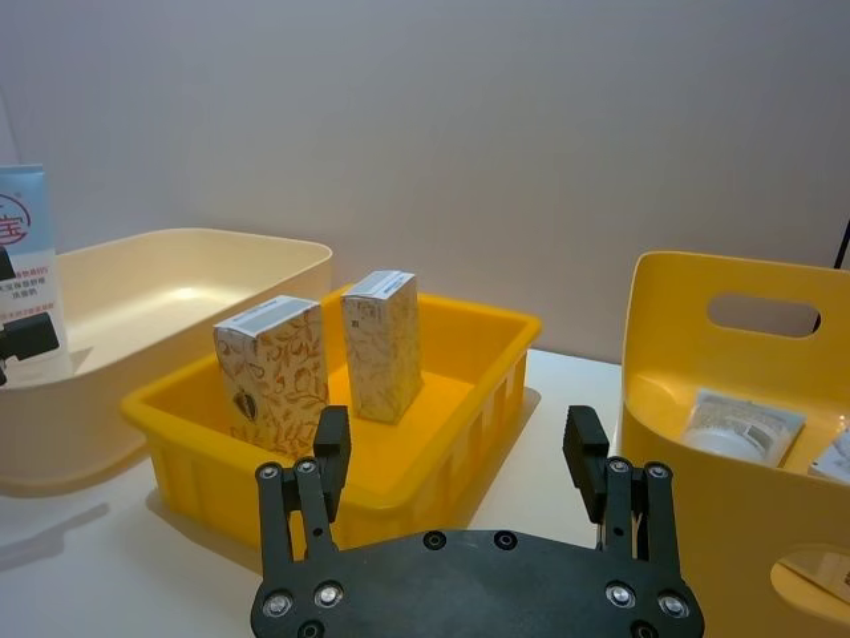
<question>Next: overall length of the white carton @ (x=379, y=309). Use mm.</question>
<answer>112</answer>
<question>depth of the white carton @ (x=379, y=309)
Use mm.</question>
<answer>353</answer>
